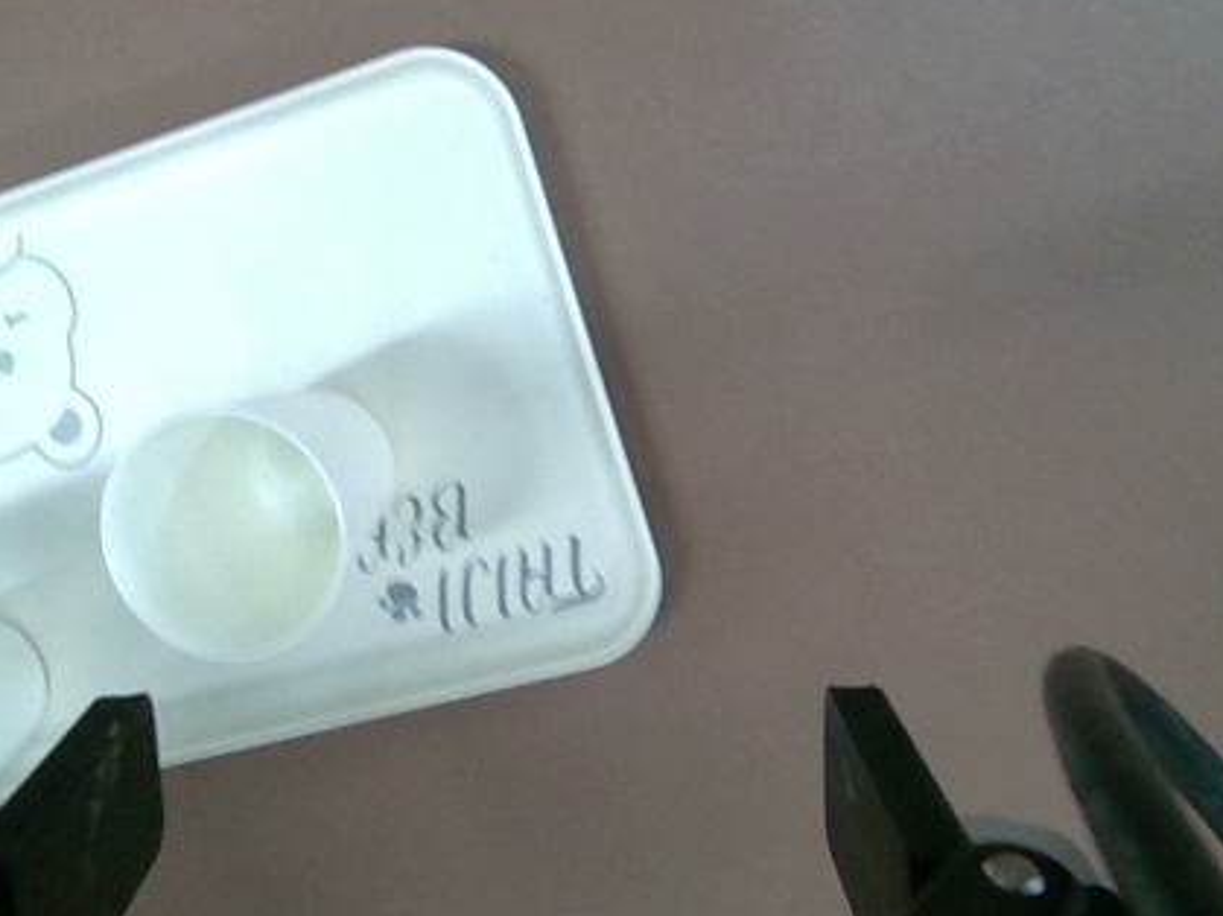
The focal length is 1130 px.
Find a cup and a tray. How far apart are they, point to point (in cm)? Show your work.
Cup: at (237, 503), depth ≈ 38.7 cm
Tray: at (345, 234), depth ≈ 40.1 cm
Gap across the image ≈ 9.9 cm
Depth gap = 40.1 - 38.7 = 1.4 cm
Straight-line distance = √(gap across the image² + depth gap²) = √(9.9² + 1.4²) = 10.0 cm
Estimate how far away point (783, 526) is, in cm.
38.8
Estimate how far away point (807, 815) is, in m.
0.397
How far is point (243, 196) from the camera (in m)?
0.406
